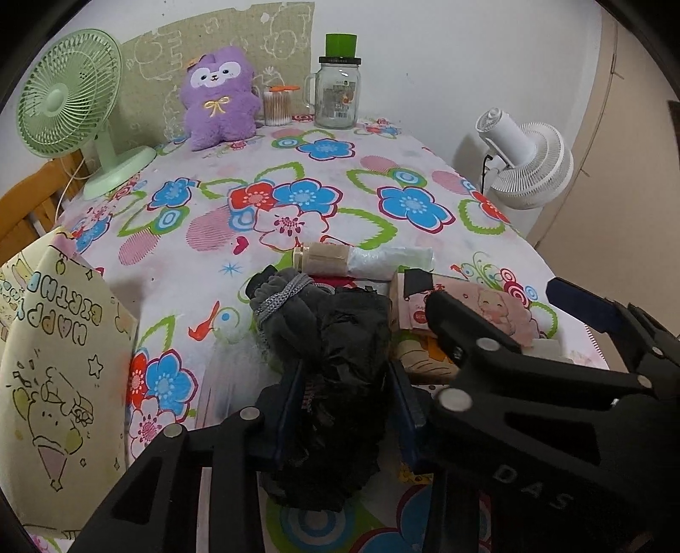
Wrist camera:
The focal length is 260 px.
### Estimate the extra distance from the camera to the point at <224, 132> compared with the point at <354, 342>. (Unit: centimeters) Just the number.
23.9

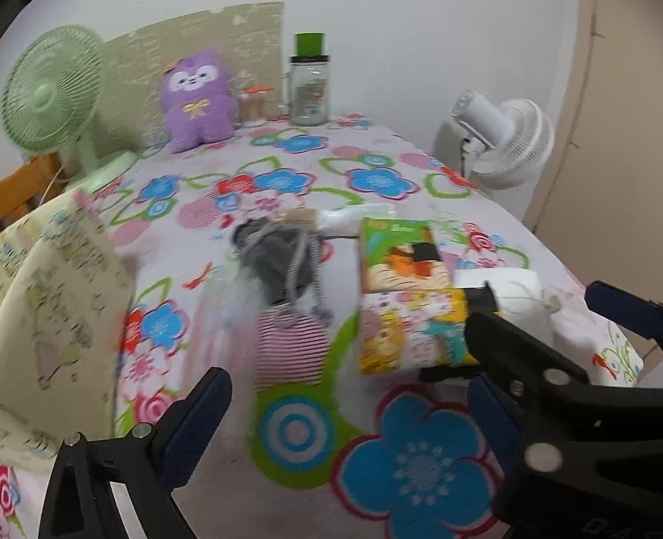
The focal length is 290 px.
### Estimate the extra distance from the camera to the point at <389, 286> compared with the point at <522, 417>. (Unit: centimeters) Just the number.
10.9

